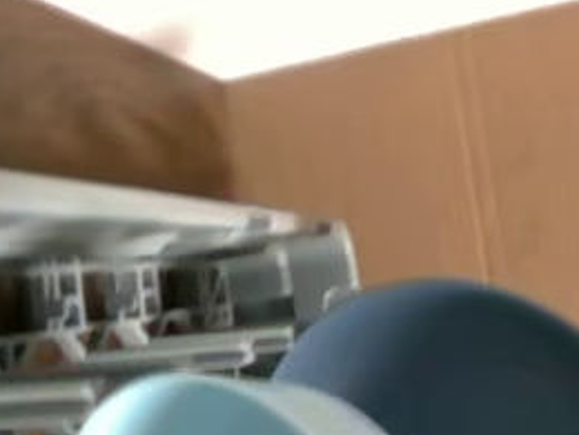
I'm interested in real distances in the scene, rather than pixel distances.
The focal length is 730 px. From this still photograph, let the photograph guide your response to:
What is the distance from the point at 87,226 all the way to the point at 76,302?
10.3cm

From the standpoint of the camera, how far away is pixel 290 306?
456 millimetres

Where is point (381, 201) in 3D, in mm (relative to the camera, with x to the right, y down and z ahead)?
(65, -11, 510)

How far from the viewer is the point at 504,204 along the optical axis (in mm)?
479

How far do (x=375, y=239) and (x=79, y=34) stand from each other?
0.241m

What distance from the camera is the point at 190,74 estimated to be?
0.505 metres

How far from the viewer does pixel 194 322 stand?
42.7 cm

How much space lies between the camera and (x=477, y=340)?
0.317 metres

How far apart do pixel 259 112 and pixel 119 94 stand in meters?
0.151

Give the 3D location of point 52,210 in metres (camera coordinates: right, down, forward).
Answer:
(-0.061, -0.002, 0.186)

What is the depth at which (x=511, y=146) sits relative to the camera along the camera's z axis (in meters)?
0.479

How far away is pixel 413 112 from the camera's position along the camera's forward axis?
50.4 centimetres

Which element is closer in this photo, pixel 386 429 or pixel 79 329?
pixel 79 329

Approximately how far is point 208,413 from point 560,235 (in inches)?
12.71

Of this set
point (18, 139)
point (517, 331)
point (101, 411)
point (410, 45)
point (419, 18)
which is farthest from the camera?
point (410, 45)

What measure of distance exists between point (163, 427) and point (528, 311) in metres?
0.158

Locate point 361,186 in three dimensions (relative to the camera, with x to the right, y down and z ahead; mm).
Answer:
(52, -22, 516)

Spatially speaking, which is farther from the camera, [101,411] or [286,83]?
[286,83]

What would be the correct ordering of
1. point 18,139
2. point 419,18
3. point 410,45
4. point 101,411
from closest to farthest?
1. point 101,411
2. point 18,139
3. point 419,18
4. point 410,45

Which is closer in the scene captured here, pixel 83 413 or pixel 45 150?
pixel 83 413

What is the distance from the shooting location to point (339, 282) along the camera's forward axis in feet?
1.460

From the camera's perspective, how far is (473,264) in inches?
19.14

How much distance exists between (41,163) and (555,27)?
0.333 meters
